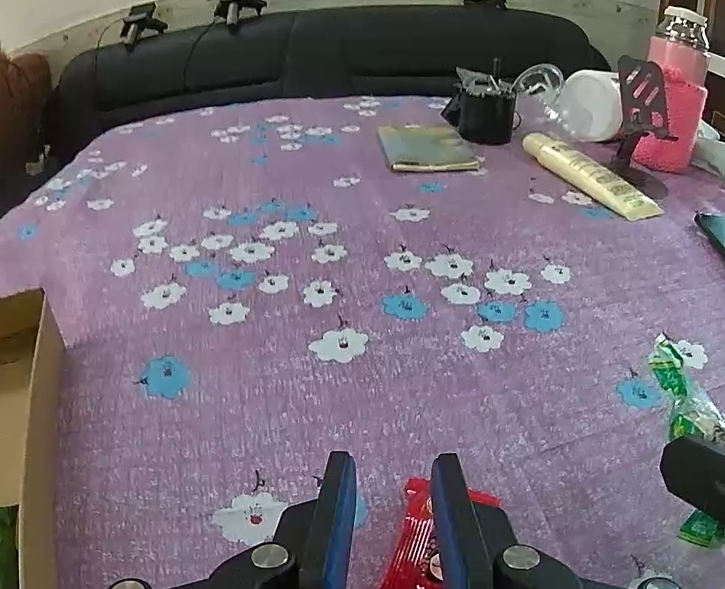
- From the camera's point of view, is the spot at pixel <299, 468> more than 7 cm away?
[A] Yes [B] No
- [A]
